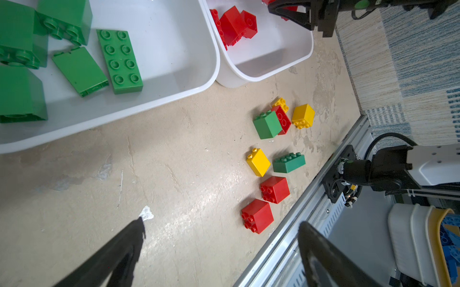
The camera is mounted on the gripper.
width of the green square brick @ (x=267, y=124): 4 centimetres
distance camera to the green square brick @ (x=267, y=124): 29 centimetres
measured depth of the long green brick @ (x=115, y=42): 19 centimetres
